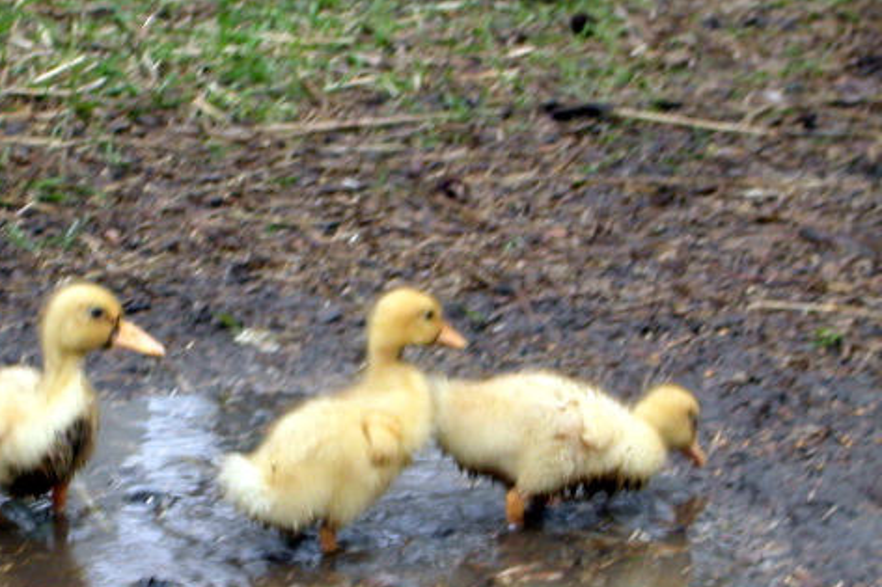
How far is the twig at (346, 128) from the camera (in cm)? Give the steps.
Edges: (220, 135), (449, 117)
Actual span ≈ 22.9 cm
Span in the image = √((449 - 220)² + (135 - 117)²) = 230 px
Focal length ≈ 3820 px
Depth = focal length · actual span / span in the image = 3820 · 22.9 / 230 = 380.3 cm
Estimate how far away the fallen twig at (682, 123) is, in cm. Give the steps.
Edges: (610, 111), (774, 133)
Actual span ≈ 16.5 cm
Span in the image = √((774 - 610)² + (133 - 111)²) = 165 px
Depth = focal length · actual span / span in the image = 3820 · 16.5 / 165 = 382.0 cm
